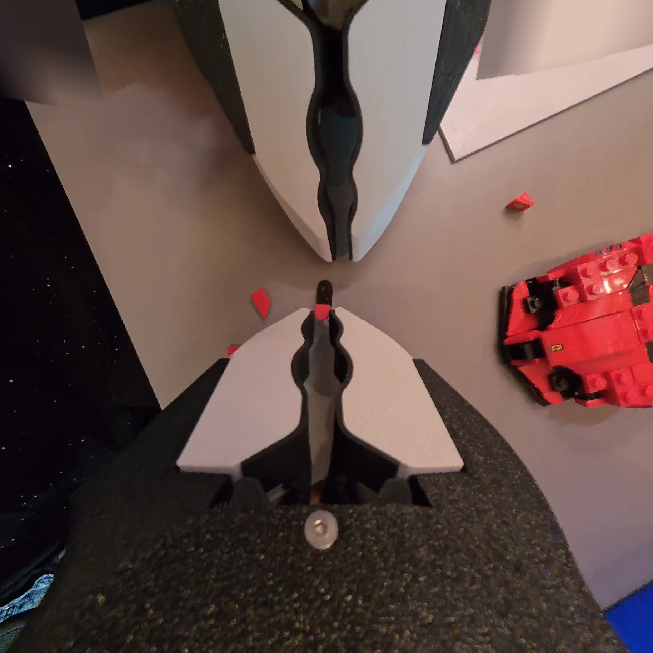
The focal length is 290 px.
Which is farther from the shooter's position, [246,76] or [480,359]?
[480,359]

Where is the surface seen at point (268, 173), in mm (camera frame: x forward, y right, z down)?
(113, -22, -59)

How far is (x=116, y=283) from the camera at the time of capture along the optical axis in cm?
16.5

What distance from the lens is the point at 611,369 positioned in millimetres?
126

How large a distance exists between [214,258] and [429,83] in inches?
4.86

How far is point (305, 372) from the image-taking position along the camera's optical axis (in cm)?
10.6

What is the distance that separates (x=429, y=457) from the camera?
0.214 ft

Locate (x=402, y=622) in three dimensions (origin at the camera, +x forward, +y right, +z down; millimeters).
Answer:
(40, 11, 42)

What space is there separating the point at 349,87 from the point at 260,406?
0.102m

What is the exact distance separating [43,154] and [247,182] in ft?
0.415

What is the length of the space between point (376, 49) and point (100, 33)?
0.178 metres

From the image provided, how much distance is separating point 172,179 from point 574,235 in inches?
8.48

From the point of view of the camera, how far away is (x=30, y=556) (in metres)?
0.326

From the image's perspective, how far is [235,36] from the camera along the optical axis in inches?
3.48

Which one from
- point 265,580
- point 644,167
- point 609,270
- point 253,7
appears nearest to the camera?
point 265,580

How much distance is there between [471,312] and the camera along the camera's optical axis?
152 mm

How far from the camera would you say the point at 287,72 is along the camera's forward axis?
93 millimetres

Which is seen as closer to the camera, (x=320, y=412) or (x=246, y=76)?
(x=246, y=76)

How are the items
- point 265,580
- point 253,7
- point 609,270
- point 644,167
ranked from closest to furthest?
point 265,580, point 253,7, point 609,270, point 644,167

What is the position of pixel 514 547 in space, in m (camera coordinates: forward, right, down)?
(0.051, 0.034, 0.039)

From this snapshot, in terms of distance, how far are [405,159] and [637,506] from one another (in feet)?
0.681

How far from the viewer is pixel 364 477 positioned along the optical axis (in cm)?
7.2

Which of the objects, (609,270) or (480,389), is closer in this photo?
(609,270)
